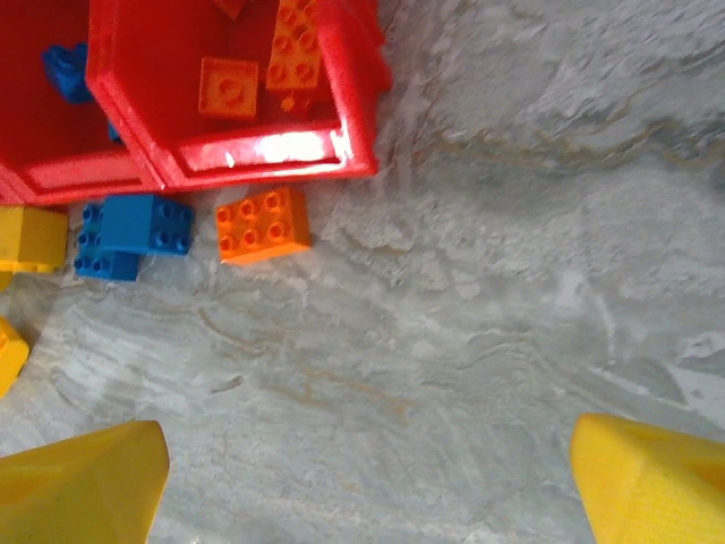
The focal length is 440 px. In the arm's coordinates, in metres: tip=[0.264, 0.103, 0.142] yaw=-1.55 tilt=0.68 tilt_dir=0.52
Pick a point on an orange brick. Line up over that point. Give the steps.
Orange brick: pixel (263, 223)
Where the gripper would land: (465, 380)
Error right in the picture: about -0.098 m
Error up in the picture: about 0.082 m
Picture right, in the arm's axes = (cos(yaw), sin(yaw)) = (cos(-1.55), sin(-1.55)) = (0.021, -1.000)
Picture up, in the arm's axes = (-sin(yaw), cos(yaw)) = (1.000, 0.021)
Move = error right * picture right + error up * picture up = -0.098 * (0.021, -1.000) + 0.082 * (1.000, 0.021) = (0.080, 0.100) m
Goal = tip + move = (0.264, 0.103) + (0.080, 0.100) = (0.344, 0.203) m
Distance to move = sqrt(0.080^2 + 0.100^2) = 0.128 m
Already lined up (within 0.02 m)? 0.128 >= 0.02, so no
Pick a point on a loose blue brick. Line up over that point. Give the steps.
Loose blue brick: pixel (130, 236)
Where the gripper would land: (465, 380)
Error right in the picture: about -0.179 m
Error up in the picture: about 0.081 m
Picture right, in the arm's axes = (cos(yaw), sin(yaw)) = (cos(-1.55), sin(-1.55)) = (0.021, -1.000)
Picture up, in the arm's axes = (-sin(yaw), cos(yaw)) = (1.000, 0.021)
Move = error right * picture right + error up * picture up = -0.179 * (0.021, -1.000) + 0.081 * (1.000, 0.021) = (0.077, 0.181) m
Goal = tip + move = (0.264, 0.103) + (0.077, 0.181) = (0.341, 0.284) m
Distance to move = sqrt(0.077^2 + 0.181^2) = 0.197 m
Already lined up (within 0.02 m)? 0.197 >= 0.02, so no
